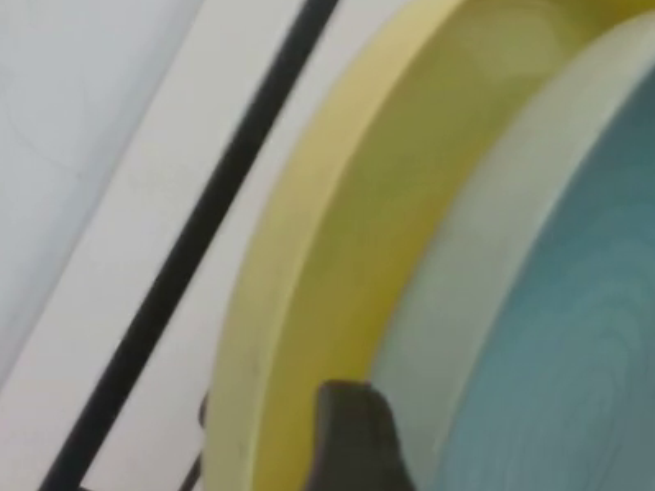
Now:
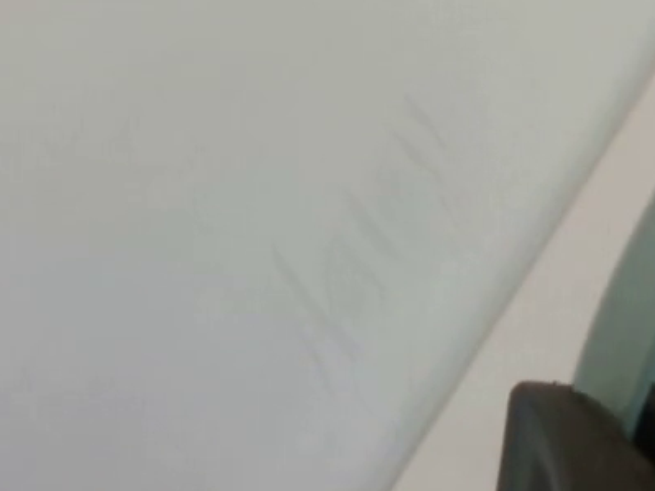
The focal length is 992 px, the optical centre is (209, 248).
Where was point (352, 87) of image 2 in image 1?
out of view
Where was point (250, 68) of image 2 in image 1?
out of view
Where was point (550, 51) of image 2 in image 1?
out of view
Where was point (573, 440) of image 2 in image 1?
on the gripper
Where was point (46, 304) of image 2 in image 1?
out of view
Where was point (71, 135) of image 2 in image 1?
out of view
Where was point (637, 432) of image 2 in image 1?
on the gripper
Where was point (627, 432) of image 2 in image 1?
on the gripper
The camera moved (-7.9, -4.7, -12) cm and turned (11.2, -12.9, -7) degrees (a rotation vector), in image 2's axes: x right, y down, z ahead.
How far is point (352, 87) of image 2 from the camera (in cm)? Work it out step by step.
In image 1: out of view, so can't triangulate
Depth by eye ≈ 56.7 cm
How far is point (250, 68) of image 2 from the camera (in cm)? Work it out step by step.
In image 1: out of view, so can't triangulate
Depth by eye ≈ 53.4 cm
